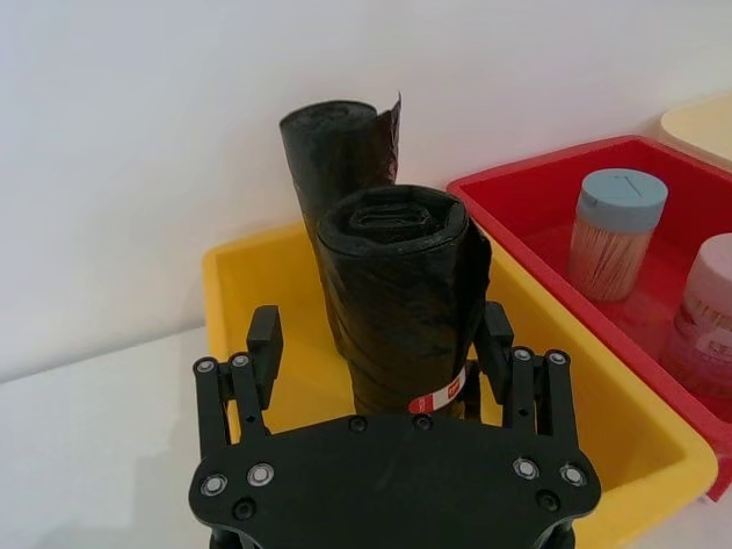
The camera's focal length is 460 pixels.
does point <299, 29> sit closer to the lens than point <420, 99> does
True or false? true
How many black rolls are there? Two rolls
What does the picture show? A black gripper reaches toward two rolls of black plastic bags in a yellow bin, next to a red bin holding a container of toothpicks and a pink-lidded container.
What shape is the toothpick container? It is cylindrical.
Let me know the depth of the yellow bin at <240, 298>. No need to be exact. 334mm
